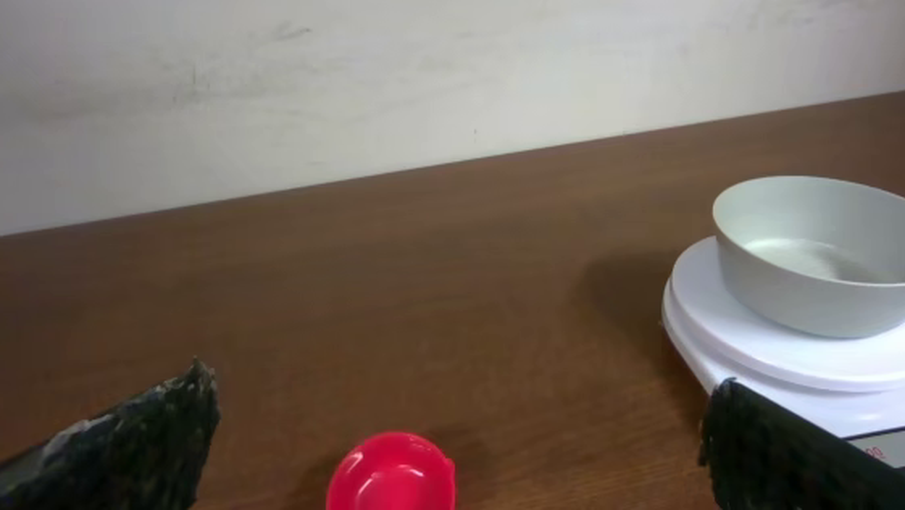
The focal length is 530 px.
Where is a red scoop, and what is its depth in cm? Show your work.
Location: (394, 475)
Opposite edges: (336, 471), (454, 471)
Span in the image = 454 - 336 = 118 px
Physical span ~ 5.6 cm
Depth = focal length * physical span / span in the image = 530 * 5.6 / 118 = 25.2 cm
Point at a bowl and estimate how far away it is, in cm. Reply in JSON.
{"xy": [839, 254], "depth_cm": 33.3}
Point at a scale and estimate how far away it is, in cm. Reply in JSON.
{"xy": [884, 388], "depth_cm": 26.5}
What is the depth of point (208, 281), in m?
0.456
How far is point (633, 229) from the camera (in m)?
0.469
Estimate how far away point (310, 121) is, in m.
0.583
